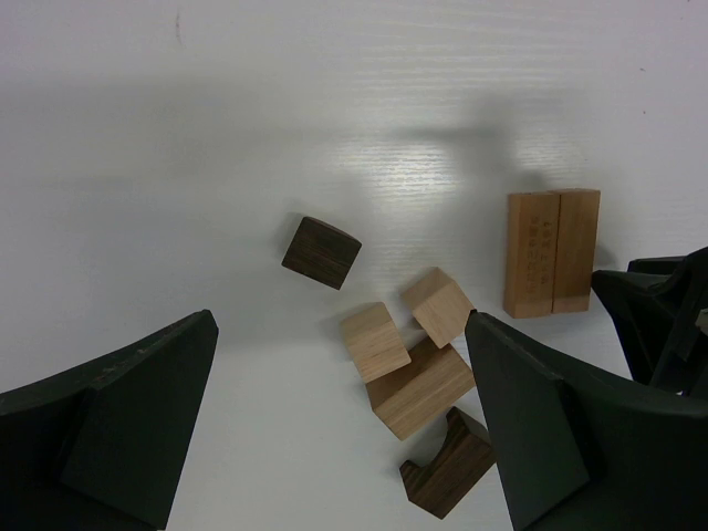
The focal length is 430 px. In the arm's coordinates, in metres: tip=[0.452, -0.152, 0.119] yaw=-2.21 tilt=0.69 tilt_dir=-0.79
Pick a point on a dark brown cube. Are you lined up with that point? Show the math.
Dark brown cube: at (321, 253)
Going straight down, the gripper lands at: (324, 269)
Offset right in the picture ≈ -0.002 m
Offset up in the picture ≈ 0.009 m
Picture right, in the arm's axes = (cos(yaw), sin(yaw)) = (cos(-2.21), sin(-2.21)) = (-0.597, -0.803)
Picture up, in the arm's axes = (-sin(yaw), cos(yaw)) = (0.803, -0.597)
Move = offset right · picture right + offset up · picture up = -0.002 · (-0.597, -0.803) + 0.009 · (0.803, -0.597) = (0.008, -0.004) m
New position = tip + move = (0.452, -0.152) + (0.008, -0.004) = (0.460, -0.156) m
Length of the move = √(0.008² + (-0.004)²) = 0.009 m
Lined up (within 0.02 m)? 0.009 < 0.02, so yes
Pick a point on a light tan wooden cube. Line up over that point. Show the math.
Light tan wooden cube: at (370, 332)
Going straight down, the gripper lands at: (324, 269)
Offset right in the picture ≈ 0.023 m
Offset up in the picture ≈ -0.034 m
Picture right, in the arm's axes = (cos(yaw), sin(yaw)) = (cos(-2.21), sin(-2.21)) = (-0.597, -0.803)
Picture up, in the arm's axes = (-sin(yaw), cos(yaw)) = (0.803, -0.597)
Move = offset right · picture right + offset up · picture up = 0.023 · (-0.597, -0.803) + (-0.034) · (0.803, -0.597) = (-0.041, 0.002) m
New position = tip + move = (0.452, -0.152) + (-0.041, 0.002) = (0.411, -0.150) m
Length of the move = √((-0.041)² + 0.002²) = 0.041 m
Lined up already (within 0.02 m)? 0.041 ≥ 0.02, so no
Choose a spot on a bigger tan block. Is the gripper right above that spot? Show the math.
Bigger tan block: at (412, 395)
Going straight down, the gripper lands at: (324, 269)
Offset right in the picture ≈ 0.048 m
Offset up in the picture ≈ -0.074 m
Picture right, in the arm's axes = (cos(yaw), sin(yaw)) = (cos(-2.21), sin(-2.21)) = (-0.597, -0.803)
Picture up, in the arm's axes = (-sin(yaw), cos(yaw)) = (0.803, -0.597)
Move = offset right · picture right + offset up · picture up = 0.048 · (-0.597, -0.803) + (-0.074) · (0.803, -0.597) = (-0.088, 0.006) m
New position = tip + move = (0.452, -0.152) + (-0.088, 0.006) = (0.364, -0.146) m
Length of the move = √((-0.088)² + 0.006²) = 0.088 m
Lined up (within 0.02 m)? 0.088 ≥ 0.02, so no
